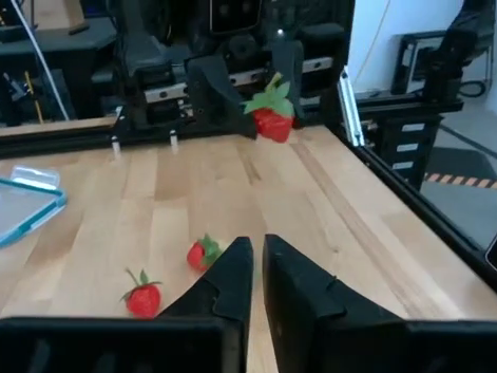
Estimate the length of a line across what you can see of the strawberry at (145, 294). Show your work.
Real size ≈ 3.0 cm
Edge pixels: (128, 292), (160, 296)
Size in the image = √((160 − 128)² + (296 − 292)²) = 32 px
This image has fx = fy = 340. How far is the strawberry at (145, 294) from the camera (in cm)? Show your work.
Depth = focal length × real size / size in the image = 340 × 3.0 / 32 = 31.9 cm
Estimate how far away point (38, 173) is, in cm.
52.0
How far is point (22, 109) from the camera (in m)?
2.317
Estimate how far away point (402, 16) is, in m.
3.107
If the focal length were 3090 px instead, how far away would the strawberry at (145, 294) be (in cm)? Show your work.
Depth = focal length × real size / size in the image = 3090 × 3.0 / 32 = 289.7 cm
